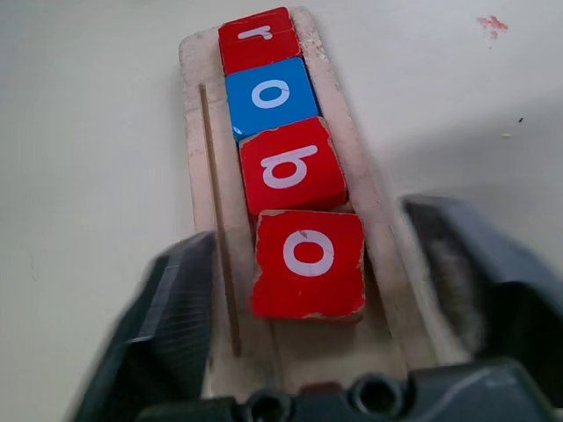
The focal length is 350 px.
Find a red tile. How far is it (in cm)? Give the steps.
Pixel: (310, 251)
Opposite edges: (308, 318), (311, 211)
Apparent size = sqrt((311 - 308)^2 + (318 - 211)^2) = 107 px
True size: about 2.9 cm
Depth = focal length * true size / apparent size = 350 * 2.9 / 107 = 9.5 cm
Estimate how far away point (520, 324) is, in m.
0.062
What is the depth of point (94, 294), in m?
0.105
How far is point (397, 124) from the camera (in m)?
0.121
